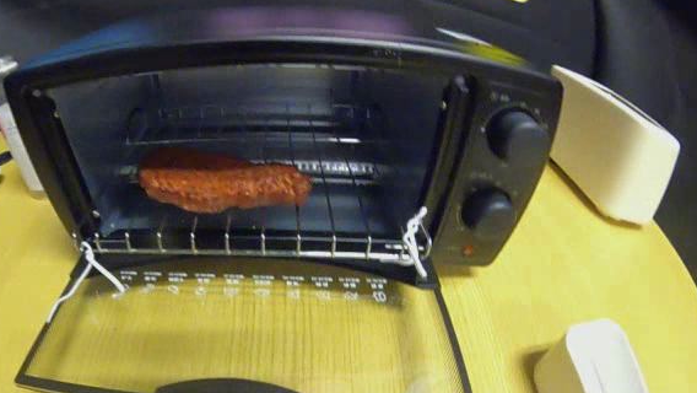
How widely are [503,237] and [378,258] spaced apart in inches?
4.29

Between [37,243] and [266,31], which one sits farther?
[37,243]

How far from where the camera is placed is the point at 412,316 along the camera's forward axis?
0.282 meters

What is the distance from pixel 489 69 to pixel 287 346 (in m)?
0.236

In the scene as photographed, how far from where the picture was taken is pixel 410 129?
303 mm

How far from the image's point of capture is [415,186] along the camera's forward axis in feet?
0.960

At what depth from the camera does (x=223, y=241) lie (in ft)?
0.819

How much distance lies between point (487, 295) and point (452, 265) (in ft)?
0.151

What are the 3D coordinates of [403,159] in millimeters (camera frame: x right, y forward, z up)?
(45, 319, 35)

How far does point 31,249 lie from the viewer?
11.32 inches

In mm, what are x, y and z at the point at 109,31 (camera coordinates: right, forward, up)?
(-162, 254, 163)

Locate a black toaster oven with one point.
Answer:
(281,146)

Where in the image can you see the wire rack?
(252,232)

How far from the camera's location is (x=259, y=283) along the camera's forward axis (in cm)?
28.5

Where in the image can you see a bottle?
(12, 134)

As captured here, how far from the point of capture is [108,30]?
263mm

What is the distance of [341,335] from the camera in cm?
25.7

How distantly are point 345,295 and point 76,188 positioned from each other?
0.214 meters

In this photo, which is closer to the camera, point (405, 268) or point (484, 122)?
point (484, 122)

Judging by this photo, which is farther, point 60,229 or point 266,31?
point 60,229
